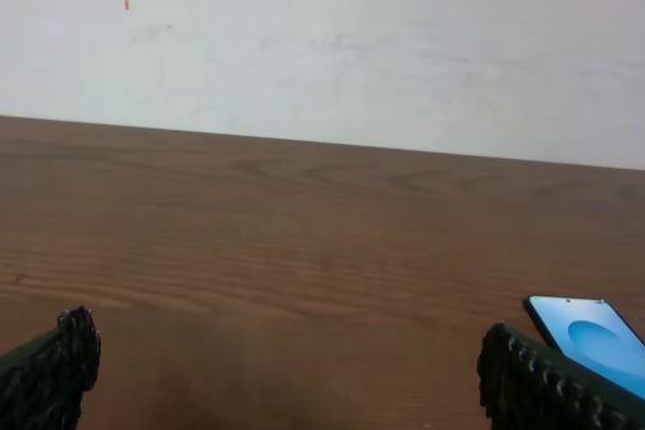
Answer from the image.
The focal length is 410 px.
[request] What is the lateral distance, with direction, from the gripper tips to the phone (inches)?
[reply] 9.4 inches to the right
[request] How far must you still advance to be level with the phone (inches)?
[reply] around 7.0 inches
